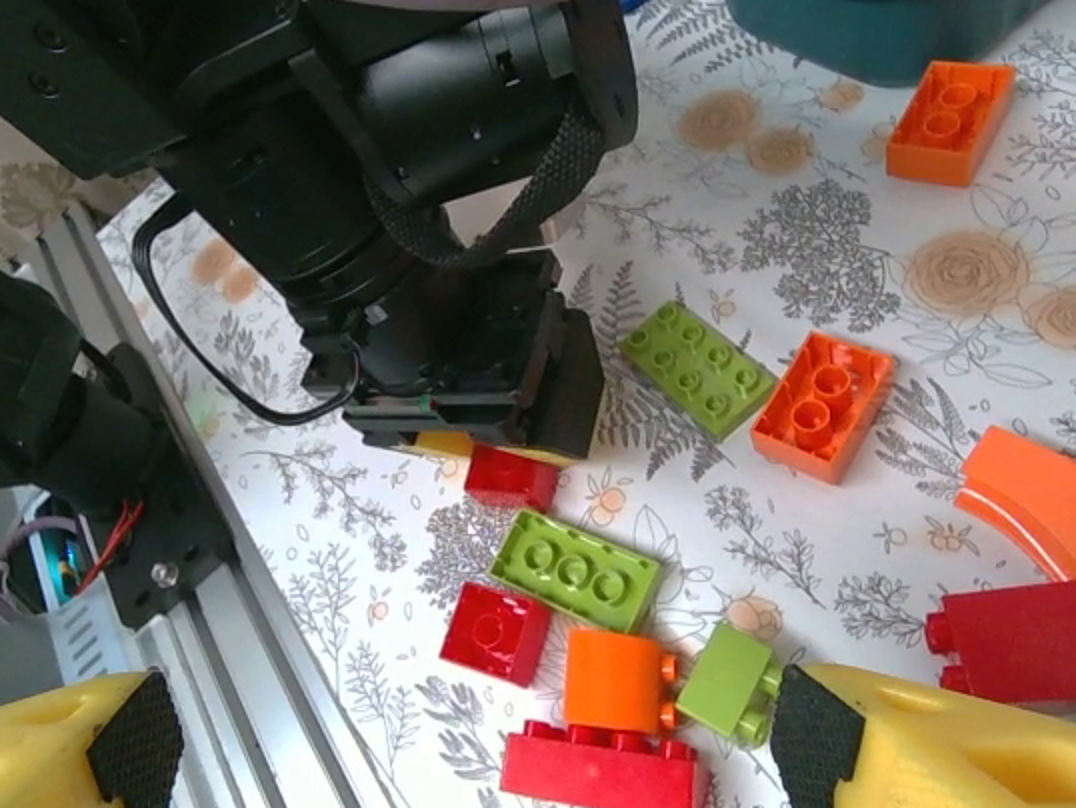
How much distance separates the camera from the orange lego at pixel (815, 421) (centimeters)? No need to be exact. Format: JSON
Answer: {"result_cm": 29}
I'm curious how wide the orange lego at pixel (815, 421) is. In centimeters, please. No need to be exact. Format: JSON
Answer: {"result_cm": 3}
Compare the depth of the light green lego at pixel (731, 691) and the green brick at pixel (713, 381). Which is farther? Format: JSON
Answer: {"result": "green brick"}
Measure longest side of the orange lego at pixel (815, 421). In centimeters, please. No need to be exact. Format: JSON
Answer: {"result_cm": 5}
